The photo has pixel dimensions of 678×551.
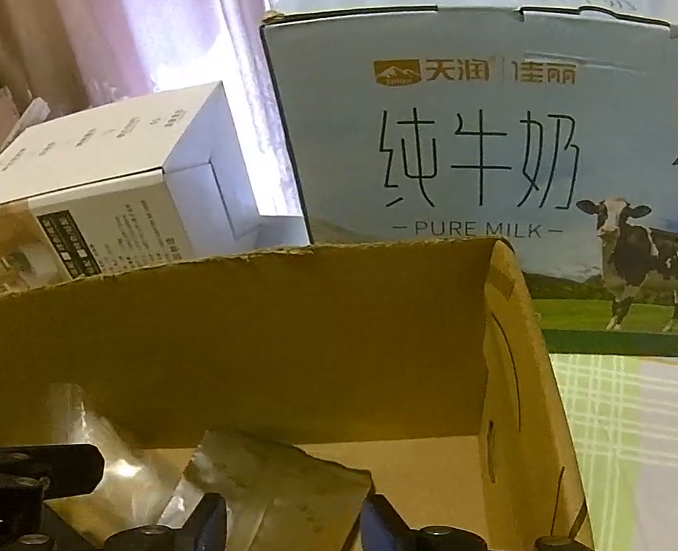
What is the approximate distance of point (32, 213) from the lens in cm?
28.3

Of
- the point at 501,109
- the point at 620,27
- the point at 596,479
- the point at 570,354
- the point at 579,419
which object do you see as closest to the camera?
the point at 620,27

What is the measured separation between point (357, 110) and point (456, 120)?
4.2 cm

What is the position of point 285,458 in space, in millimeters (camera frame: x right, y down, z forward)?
(-24, 85, 240)

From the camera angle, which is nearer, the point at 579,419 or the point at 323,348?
the point at 323,348

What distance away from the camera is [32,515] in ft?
0.384

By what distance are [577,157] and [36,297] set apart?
243 mm

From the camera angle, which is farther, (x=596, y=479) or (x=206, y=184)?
(x=206, y=184)

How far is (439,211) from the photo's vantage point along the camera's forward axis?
253mm

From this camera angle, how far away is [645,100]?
0.195 metres

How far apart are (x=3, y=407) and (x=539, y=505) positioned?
0.921ft

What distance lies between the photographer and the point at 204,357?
0.231 meters

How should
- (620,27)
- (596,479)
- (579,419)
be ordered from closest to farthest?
(620,27)
(596,479)
(579,419)

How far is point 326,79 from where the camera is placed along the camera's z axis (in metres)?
0.217

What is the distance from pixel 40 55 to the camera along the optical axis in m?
1.293

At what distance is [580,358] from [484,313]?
0.128 metres

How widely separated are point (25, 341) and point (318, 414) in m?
0.148

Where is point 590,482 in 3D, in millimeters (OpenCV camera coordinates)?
(130, 98, 238)

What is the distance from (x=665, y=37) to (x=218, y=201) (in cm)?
26.1

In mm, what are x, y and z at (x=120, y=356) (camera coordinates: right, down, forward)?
(-99, 35, 231)

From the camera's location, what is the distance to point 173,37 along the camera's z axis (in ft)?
3.977

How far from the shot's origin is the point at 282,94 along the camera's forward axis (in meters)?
0.224

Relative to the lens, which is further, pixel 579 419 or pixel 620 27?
pixel 579 419
